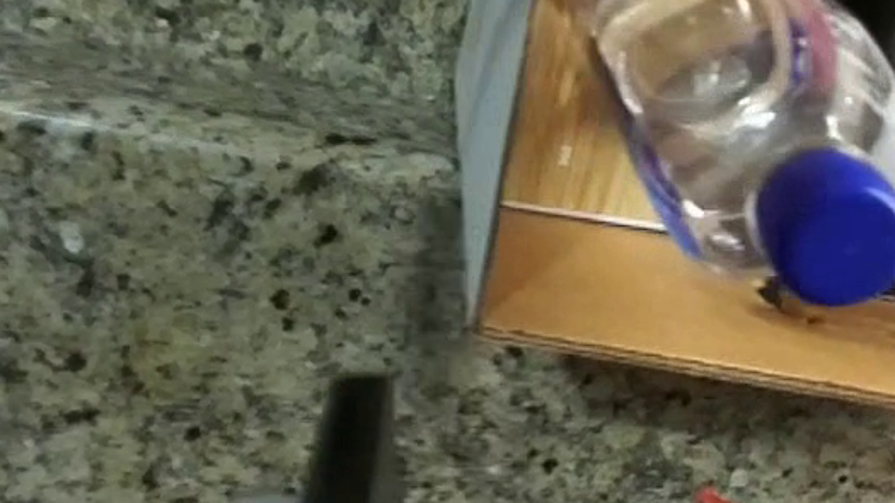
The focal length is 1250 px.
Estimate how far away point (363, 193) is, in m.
0.497
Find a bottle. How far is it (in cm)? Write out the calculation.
Position in the image: (752, 84)
Edge pixels: (635, 162), (887, 63)
Size in the image = sqrt((887 - 635)^2 + (162 - 63)^2) = 271 px
Physical size: about 6.9 cm
Distance from the camera = focal length * physical size / size in the image = 1250 * 6.9 / 271 = 31.8 cm
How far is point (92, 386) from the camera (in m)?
0.529
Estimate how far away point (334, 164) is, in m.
0.492
